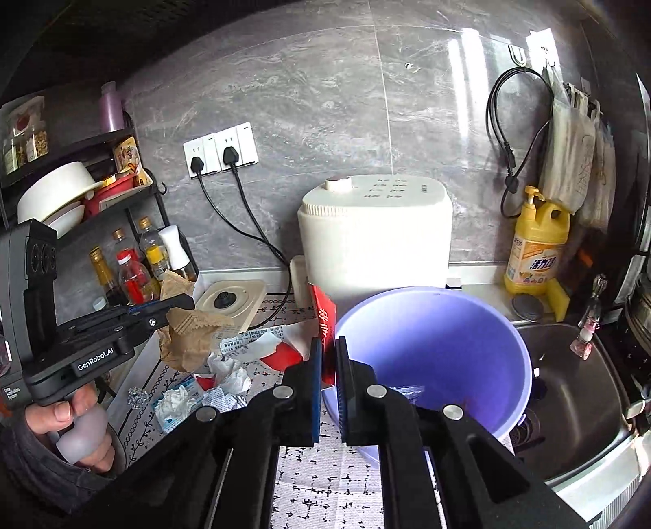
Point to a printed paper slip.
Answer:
[244, 346]

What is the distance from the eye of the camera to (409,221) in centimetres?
24.6

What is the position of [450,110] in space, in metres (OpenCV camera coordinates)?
(0.228, -0.308, 0.338)

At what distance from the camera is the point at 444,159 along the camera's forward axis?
1.295 ft

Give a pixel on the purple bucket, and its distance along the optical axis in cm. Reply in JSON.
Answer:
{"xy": [439, 337], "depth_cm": 27.7}

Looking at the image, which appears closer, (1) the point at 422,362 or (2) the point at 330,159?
(1) the point at 422,362

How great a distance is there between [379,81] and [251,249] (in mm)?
456

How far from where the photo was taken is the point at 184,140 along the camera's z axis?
43.1 cm

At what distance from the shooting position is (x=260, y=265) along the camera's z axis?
0.592 m

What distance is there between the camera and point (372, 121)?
38.1 cm

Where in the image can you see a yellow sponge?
(558, 298)

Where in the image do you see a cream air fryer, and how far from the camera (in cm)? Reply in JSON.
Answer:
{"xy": [374, 236], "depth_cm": 26.2}

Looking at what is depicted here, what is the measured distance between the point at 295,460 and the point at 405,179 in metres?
0.431

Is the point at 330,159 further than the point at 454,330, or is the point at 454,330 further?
the point at 330,159

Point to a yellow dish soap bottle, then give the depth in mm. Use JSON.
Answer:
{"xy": [536, 244], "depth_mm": 363}

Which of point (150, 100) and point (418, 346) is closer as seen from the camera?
point (418, 346)

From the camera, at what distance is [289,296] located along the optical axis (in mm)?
574

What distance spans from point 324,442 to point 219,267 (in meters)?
0.496

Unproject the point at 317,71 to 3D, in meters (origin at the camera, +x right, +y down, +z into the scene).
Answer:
(-0.015, -0.376, 0.336)

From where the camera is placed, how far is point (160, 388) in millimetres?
370

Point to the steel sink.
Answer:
(578, 374)

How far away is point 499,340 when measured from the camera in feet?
0.672

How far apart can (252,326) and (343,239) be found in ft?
0.991
